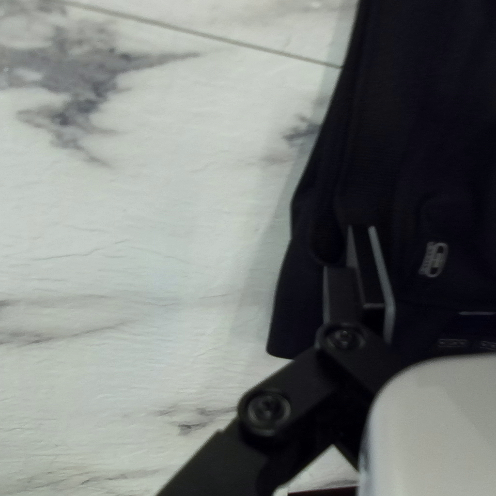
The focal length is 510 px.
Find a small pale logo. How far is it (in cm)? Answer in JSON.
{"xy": [436, 253], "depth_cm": 22.6}
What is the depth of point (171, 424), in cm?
27.9
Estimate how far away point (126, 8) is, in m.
0.167
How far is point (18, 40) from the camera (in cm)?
16.4
